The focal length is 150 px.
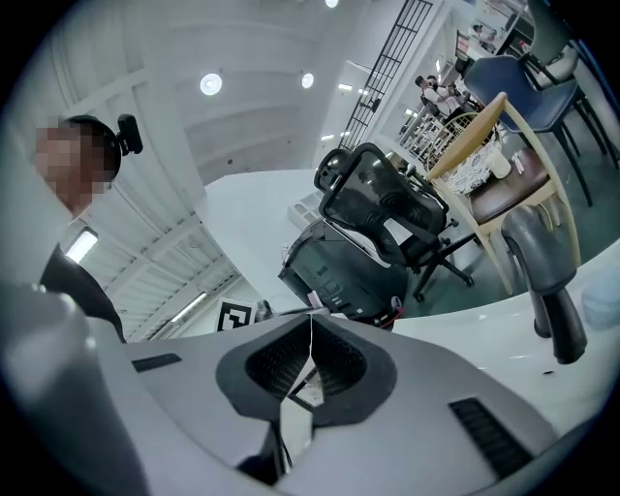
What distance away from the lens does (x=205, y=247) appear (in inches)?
105.54

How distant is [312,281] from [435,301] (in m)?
0.99

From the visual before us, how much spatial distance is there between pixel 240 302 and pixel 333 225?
3.924ft

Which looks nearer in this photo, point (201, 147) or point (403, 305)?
point (403, 305)

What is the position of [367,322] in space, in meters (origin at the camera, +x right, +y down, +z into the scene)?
(0.460, 0.655, 1.081)

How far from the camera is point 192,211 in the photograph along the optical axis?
6.137 feet

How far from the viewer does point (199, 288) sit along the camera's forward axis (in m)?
3.06

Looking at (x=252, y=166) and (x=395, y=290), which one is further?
(x=252, y=166)

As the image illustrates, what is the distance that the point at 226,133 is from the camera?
12.567 ft

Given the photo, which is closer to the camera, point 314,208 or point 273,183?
point 314,208

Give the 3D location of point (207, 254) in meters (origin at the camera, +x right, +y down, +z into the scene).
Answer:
(-2.328, 0.260, 2.886)

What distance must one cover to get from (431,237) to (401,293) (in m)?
0.67

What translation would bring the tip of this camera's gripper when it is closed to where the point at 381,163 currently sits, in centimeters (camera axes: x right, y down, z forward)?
(36.4, -46.2, 55.5)

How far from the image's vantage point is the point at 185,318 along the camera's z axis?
10.689ft

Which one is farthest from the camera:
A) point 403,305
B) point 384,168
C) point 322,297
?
point 322,297

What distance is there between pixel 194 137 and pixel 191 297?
461.4 cm

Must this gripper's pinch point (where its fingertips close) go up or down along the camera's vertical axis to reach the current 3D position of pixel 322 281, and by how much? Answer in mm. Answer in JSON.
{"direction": "down", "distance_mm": 277}

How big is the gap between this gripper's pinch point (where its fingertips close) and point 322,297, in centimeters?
133.3

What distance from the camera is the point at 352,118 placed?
4.74 meters

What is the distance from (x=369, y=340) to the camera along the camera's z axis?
67mm

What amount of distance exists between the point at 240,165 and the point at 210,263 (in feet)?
13.96

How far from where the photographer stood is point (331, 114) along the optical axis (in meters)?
5.03

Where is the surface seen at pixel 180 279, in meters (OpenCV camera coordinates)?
(-2.903, 0.816, 2.566)

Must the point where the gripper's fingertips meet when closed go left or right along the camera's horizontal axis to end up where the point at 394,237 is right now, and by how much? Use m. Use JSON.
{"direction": "right", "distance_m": 0.484}

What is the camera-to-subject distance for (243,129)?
13.729ft

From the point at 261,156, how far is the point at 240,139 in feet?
4.30

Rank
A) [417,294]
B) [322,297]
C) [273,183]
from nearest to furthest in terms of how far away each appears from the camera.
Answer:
[417,294] → [322,297] → [273,183]
